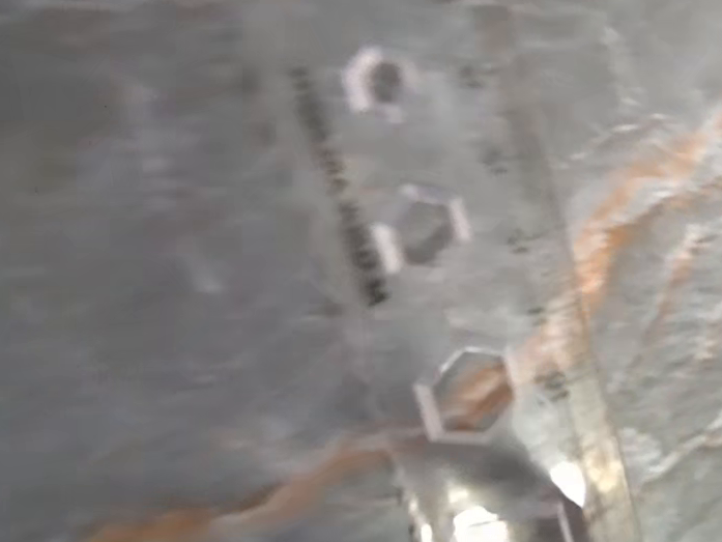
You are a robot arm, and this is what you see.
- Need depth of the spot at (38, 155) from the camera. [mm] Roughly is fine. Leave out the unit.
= 79
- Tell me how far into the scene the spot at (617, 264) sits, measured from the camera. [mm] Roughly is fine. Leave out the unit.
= 93
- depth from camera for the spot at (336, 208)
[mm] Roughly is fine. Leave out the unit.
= 85
